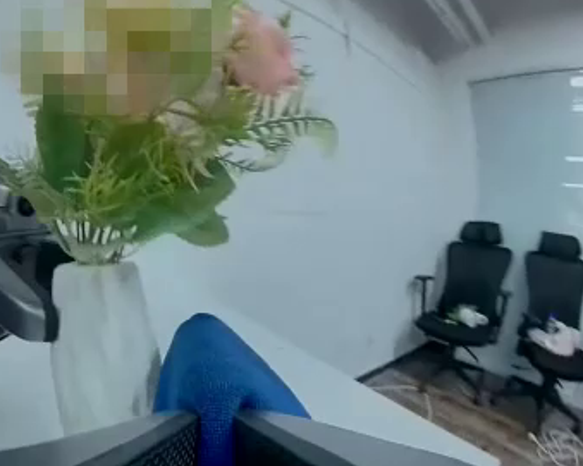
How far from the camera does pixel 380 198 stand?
1.623 meters

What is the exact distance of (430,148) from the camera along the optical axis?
6.809 feet

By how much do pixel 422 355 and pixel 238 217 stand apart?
6.341 feet

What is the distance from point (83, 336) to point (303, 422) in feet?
0.357

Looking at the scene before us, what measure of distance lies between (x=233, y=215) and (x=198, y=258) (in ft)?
0.718

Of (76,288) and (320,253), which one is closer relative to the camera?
(76,288)

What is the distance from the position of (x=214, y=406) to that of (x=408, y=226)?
6.426 ft

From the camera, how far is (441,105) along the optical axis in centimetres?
226.4

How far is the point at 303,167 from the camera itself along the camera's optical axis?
1.237 meters

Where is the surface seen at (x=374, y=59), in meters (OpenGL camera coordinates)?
(0.580, 1.141, -1.645)

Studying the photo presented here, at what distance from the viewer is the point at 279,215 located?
3.762 feet

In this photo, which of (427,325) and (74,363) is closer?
(74,363)

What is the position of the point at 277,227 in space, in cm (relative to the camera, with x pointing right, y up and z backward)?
(-5.8, 2.3, -114.1)

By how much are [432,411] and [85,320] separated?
1897mm

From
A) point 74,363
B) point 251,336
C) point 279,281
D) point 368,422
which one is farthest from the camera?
point 279,281

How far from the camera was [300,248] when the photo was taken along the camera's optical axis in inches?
48.15

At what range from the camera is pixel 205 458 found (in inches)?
2.93

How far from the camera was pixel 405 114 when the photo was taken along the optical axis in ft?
6.047

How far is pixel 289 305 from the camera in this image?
1.193 meters

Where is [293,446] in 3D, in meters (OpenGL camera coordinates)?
(0.004, -0.066, -0.066)

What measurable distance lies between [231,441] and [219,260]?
3.034 feet

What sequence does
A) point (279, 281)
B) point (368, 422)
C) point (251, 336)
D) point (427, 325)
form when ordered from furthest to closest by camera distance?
1. point (427, 325)
2. point (279, 281)
3. point (251, 336)
4. point (368, 422)

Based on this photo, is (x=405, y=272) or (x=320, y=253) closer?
(x=320, y=253)
